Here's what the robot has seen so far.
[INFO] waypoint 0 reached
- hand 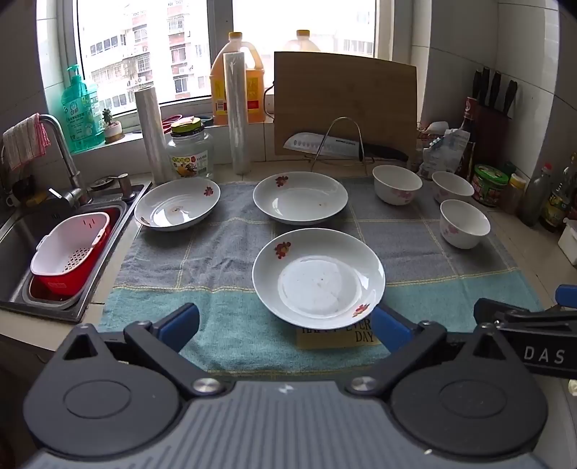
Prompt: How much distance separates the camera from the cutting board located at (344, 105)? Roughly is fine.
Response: approx. 557 millimetres

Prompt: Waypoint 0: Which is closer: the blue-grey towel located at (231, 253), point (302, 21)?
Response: the blue-grey towel located at (231, 253)

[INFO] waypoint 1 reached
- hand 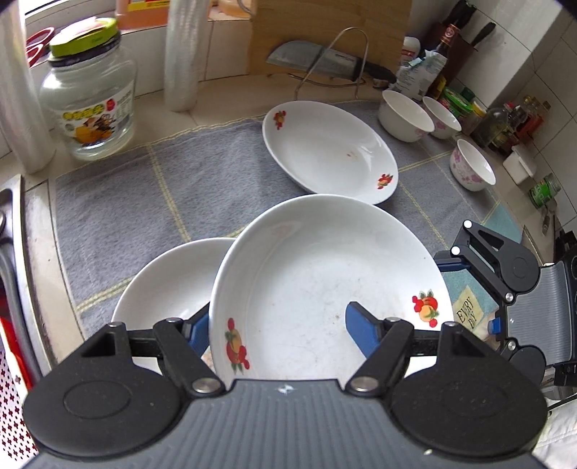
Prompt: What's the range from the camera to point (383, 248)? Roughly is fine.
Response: approx. 179 millimetres

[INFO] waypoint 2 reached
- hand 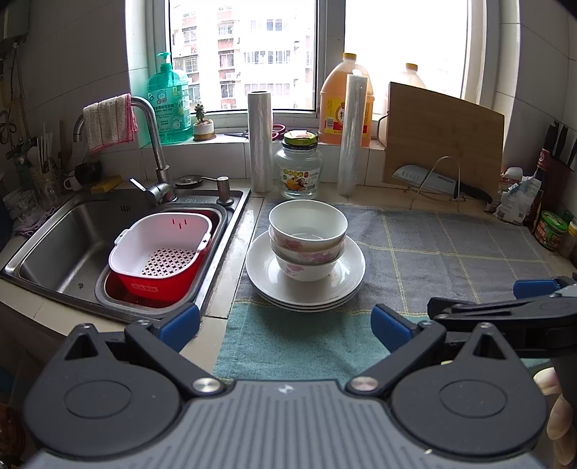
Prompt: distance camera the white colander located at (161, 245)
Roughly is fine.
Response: approx. 583 millimetres

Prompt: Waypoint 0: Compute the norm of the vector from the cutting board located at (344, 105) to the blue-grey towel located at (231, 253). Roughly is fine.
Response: approx. 426 millimetres

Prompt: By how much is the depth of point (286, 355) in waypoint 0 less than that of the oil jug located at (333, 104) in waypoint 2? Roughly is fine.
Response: 302 millimetres

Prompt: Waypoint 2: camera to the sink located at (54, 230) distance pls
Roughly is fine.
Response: approx. 594 millimetres

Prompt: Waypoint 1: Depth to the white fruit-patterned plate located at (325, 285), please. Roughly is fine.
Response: approx. 166 millimetres

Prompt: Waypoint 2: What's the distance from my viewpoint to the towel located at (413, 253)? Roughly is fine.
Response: approx. 488 millimetres

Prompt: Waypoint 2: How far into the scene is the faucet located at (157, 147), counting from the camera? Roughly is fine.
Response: approx. 563 millimetres

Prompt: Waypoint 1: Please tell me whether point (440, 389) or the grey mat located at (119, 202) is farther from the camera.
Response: the grey mat located at (119, 202)

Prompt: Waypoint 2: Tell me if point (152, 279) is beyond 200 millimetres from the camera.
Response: yep

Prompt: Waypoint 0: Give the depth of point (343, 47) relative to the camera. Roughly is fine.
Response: approx. 644 millimetres

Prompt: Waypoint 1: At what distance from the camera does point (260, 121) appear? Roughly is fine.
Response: approx. 343 millimetres

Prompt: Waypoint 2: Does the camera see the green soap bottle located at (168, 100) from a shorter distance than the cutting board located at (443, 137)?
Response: nope

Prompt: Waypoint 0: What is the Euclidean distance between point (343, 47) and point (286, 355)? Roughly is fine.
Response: approx. 826 millimetres

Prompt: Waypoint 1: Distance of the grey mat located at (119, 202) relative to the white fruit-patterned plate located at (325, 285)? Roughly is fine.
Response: approx. 215 millimetres

